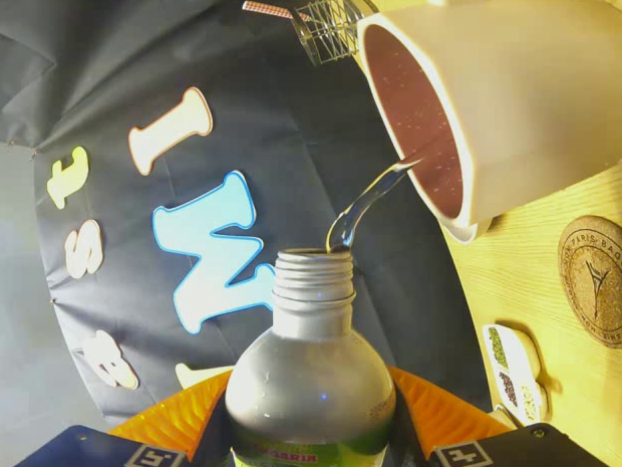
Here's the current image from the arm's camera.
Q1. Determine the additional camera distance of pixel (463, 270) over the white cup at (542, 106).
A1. approx. 0.355 m

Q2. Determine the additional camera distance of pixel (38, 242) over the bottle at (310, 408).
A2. approx. 0.917 m

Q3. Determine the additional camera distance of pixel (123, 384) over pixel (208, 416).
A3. approx. 0.729 m

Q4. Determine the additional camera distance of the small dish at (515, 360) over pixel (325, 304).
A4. approx. 0.165 m

